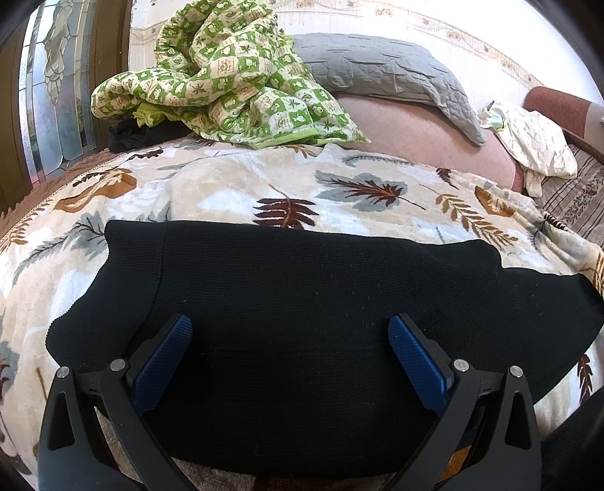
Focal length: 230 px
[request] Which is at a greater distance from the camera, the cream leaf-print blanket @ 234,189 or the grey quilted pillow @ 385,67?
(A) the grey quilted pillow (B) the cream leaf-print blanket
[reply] A
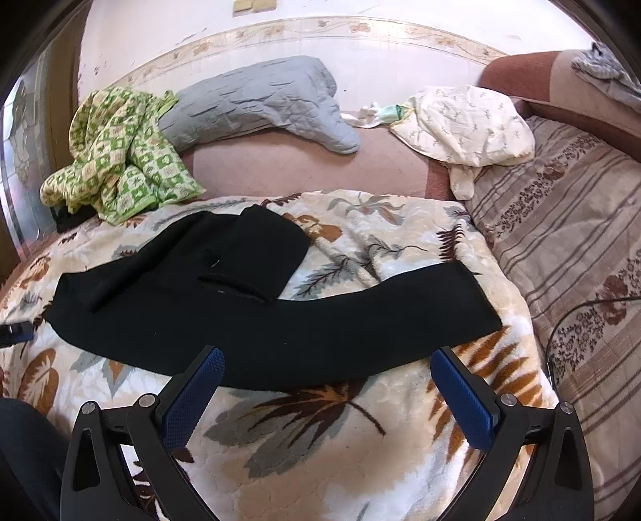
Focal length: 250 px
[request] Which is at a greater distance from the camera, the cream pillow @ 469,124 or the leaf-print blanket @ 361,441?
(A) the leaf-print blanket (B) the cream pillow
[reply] B
